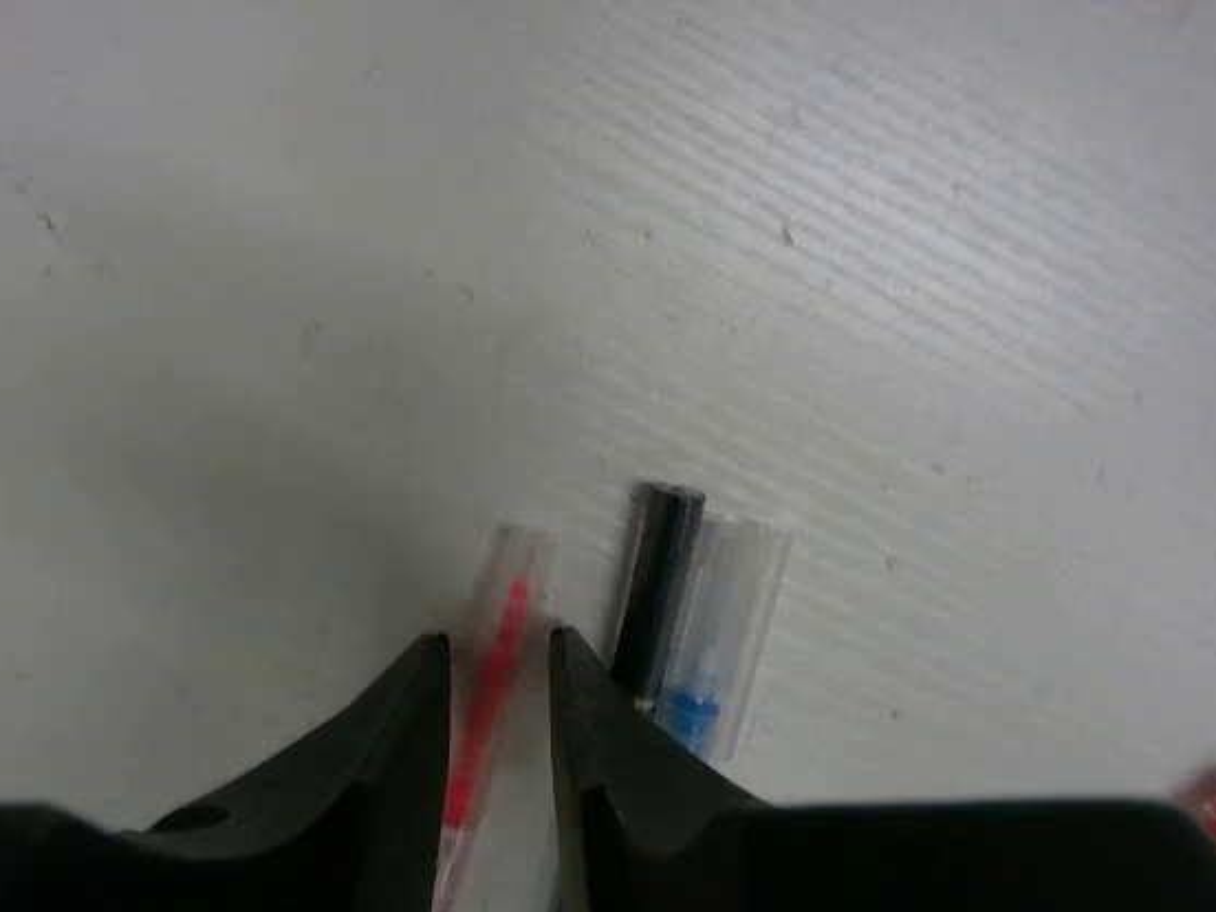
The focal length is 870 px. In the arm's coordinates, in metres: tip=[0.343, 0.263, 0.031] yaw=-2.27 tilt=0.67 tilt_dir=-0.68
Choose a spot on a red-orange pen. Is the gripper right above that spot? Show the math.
Red-orange pen: pixel (505, 595)
Going straight down, the gripper lands at: (500, 644)
Error right in the picture ≈ 0.001 m
Error up in the picture ≈ 0.008 m
Picture right, in the arm's axes = (cos(yaw), sin(yaw)) = (cos(-2.27), sin(-2.27)) = (-0.644, -0.765)
Picture up, in the arm's axes = (-sin(yaw), cos(yaw)) = (0.765, -0.644)
Move = error right × picture right + error up × picture up = 0.001 × (-0.644, -0.765) + 0.008 × (0.765, -0.644) = (0.005, -0.006) m
New position = tip + move = (0.343, 0.263) + (0.005, -0.006) = (0.348, 0.257) m
Distance to move = √(0.005² + (-0.006)²) = 0.008 m
Lined up (within 0.02 m)? 0.008 < 0.02, so yes
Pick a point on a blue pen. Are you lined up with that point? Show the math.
Blue pen: pixel (728, 628)
Going straight down, the gripper lands at: (500, 644)
Error right in the picture ≈ 0.039 m
Error up in the picture ≈ 0.004 m
Picture right, in the arm's axes = (cos(yaw), sin(yaw)) = (cos(-2.27), sin(-2.27)) = (-0.644, -0.765)
Picture up, in the arm's axes = (-sin(yaw), cos(yaw)) = (0.765, -0.644)
Move = error right × picture right + error up × picture up = 0.039 × (-0.644, -0.765) + 0.004 × (0.765, -0.644) = (-0.022, -0.032) m
New position = tip + move = (0.343, 0.263) + (-0.022, -0.032) = (0.321, 0.231) m
Distance to move = √((-0.022)² + (-0.032)²) = 0.039 m
Lined up (within 0.02 m)? 0.039 ≥ 0.02, so no
